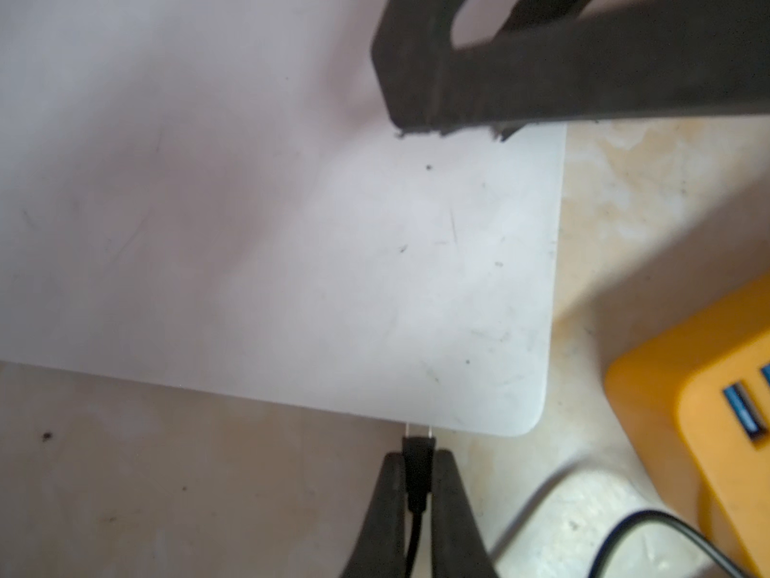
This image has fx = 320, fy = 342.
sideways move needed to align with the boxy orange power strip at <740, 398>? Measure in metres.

About 0.072 m right.

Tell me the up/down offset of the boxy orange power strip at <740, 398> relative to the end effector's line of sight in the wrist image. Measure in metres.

That's 0.035 m up, gripper frame.

